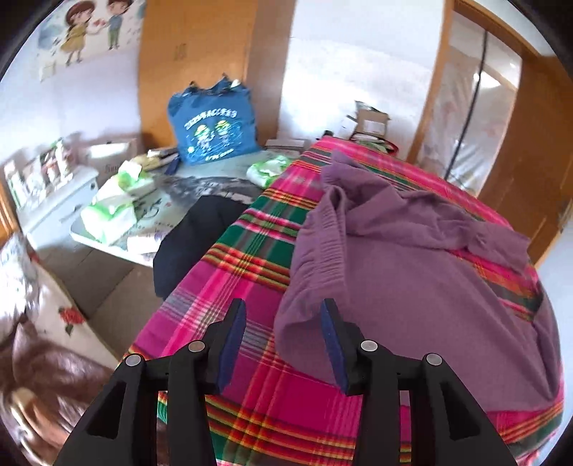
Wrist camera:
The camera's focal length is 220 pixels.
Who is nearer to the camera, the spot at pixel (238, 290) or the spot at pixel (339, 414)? the spot at pixel (339, 414)
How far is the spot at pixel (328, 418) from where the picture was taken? around 130 mm
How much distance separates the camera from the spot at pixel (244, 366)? around 156 mm
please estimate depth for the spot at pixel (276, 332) around 172 mm
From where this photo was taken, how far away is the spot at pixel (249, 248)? around 248 mm
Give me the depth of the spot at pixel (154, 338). around 158 mm
